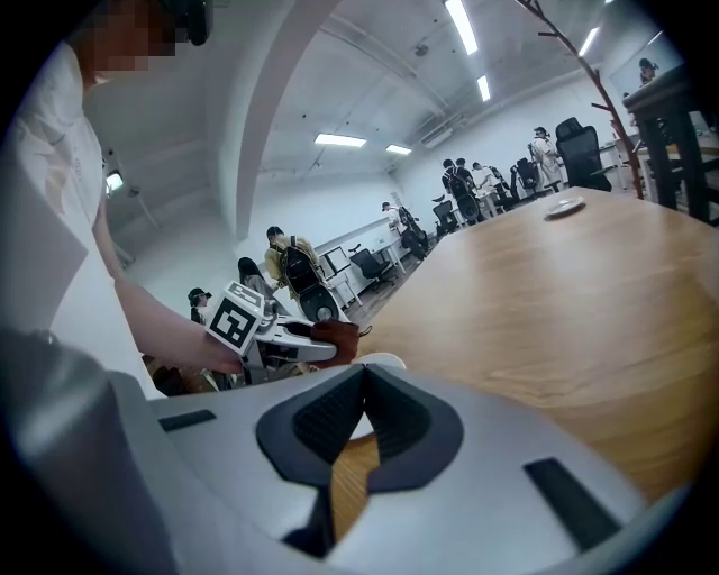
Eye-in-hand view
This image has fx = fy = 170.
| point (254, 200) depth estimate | 2.61 metres |
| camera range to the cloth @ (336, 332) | 0.26 metres |
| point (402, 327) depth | 0.34 metres |
